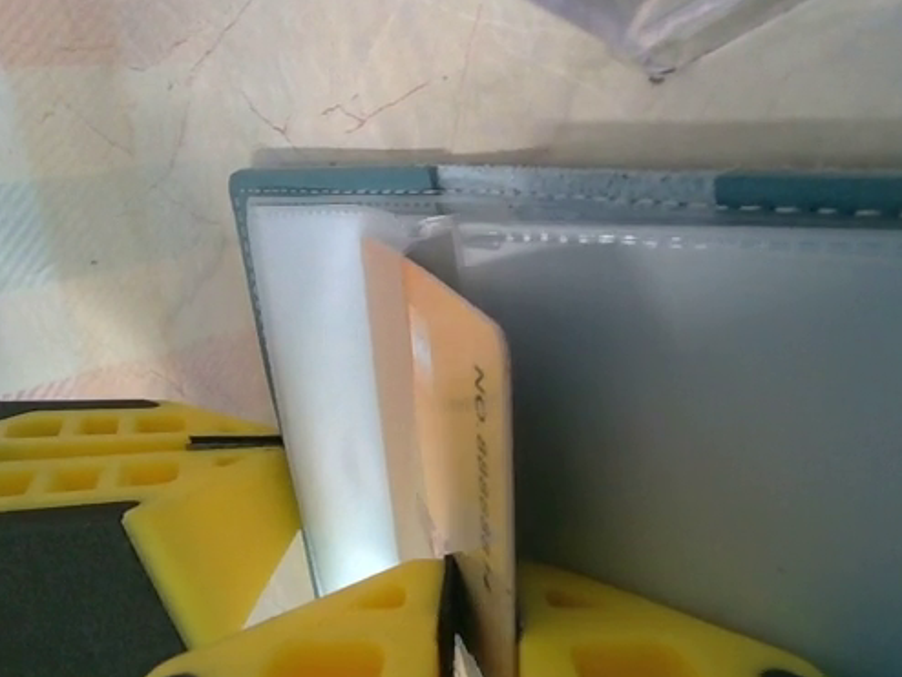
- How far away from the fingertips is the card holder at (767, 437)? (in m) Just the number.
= 0.043
